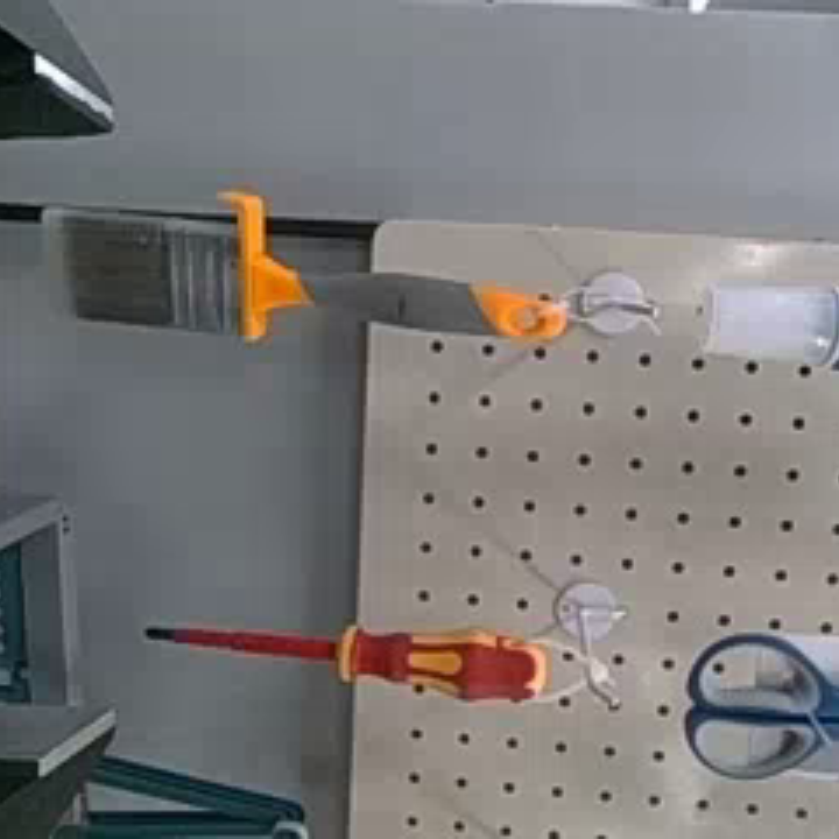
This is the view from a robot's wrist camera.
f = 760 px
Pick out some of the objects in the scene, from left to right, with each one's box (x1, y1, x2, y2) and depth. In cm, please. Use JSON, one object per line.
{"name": "red yellow screwdriver", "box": [147, 626, 549, 703], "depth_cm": 35.4}
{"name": "white hook", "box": [566, 273, 661, 336], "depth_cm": 40.0}

